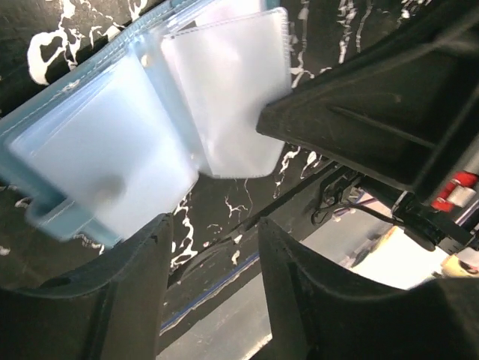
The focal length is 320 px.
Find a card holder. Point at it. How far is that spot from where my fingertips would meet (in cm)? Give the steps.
Where the fingertips would meet: at (213, 221), depth: about 14.9 cm
Card holder: at (106, 187), depth: about 16.2 cm
Forward = object depth - fingertip depth = 16.2 - 14.9 = 1.3 cm
Right of the fingertips: about -5.4 cm
Down from the fingertips: about -1.5 cm
Straight-line distance = sqrt(forward^2 + right^2 + down^2) = sqrt(1.3^2 + (-5.4)^2 + (-1.5)^2) = 5.8 cm
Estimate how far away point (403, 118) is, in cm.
14.2
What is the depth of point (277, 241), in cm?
10.8
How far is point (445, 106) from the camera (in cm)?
13.1
